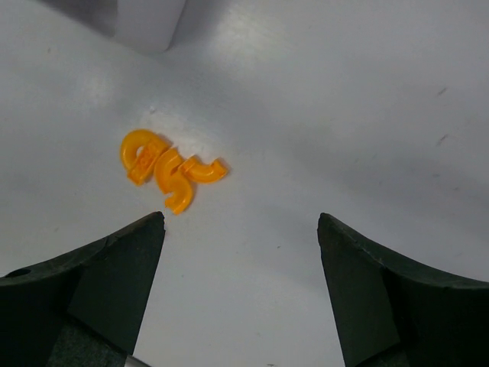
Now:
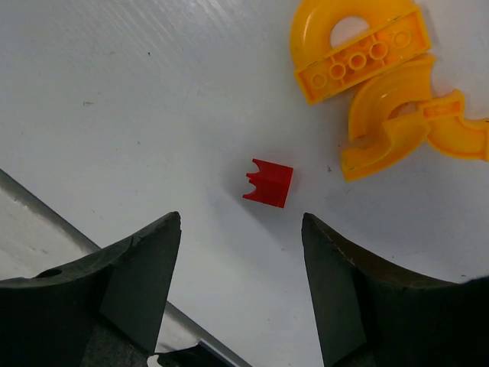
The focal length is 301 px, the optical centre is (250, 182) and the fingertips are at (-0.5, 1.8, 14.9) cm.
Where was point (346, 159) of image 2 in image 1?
[170, 204]
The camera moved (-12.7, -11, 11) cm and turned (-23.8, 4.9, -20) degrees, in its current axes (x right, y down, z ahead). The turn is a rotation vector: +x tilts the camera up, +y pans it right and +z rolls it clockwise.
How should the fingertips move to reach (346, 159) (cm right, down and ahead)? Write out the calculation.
Same point in image 1: (170, 204)
Lens distortion: small
Corrected for the turn = (170, 204) rotated by (23.8, -4.9, 20) degrees = (155, 38)
Disparity in x = 155 − 346 = -191 px
Pixels from centre = 155 − 250 = -95 px
Depth = (focal length × move right − pixels from centre × move ahead) / disparity = (301 × (-12.7) − (-95) × 11) / (-191) = (-3822.7 − (-1045)) / (-191) = -2777.7 / (-191) = 14.5 cm
Right of the camera = (x − centre x) × depth / focal length = (346 − 250) × 14.5 / 301 = 4.6 cm
Down from the camera = (y − centre y) × depth / focal length = (159 − 182) × 14.5 / 301 = -1.1 cm
Offset = (right, down, depth) − fingertips = (4.6, -1.1, 14.5) − (-0.5, 1.8, 14.9) = (5.1, -2.9, -0.4) cm
If I closed now, would that point be between the fingertips? no
